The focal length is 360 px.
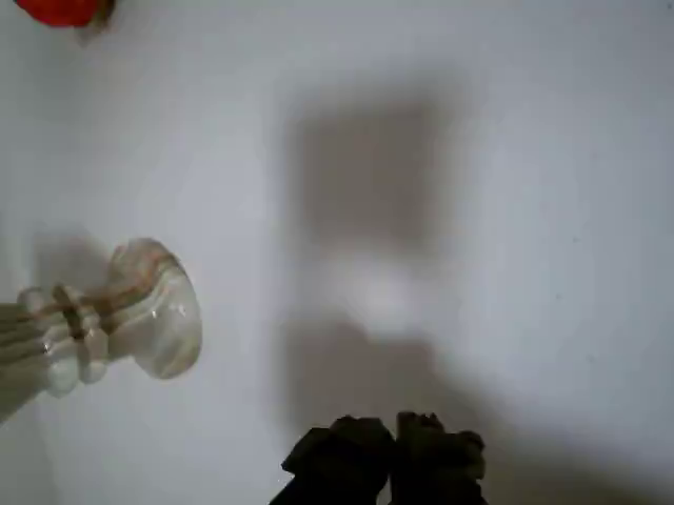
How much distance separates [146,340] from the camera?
0.483 ft

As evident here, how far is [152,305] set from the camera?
145 millimetres

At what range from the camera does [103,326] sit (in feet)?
0.43

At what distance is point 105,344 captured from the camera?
0.13 metres

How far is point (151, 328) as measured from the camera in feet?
0.48

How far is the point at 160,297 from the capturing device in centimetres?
14.6

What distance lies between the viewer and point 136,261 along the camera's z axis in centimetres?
15.5

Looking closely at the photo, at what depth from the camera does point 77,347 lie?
0.13 meters

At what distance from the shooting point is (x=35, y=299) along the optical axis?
128 millimetres
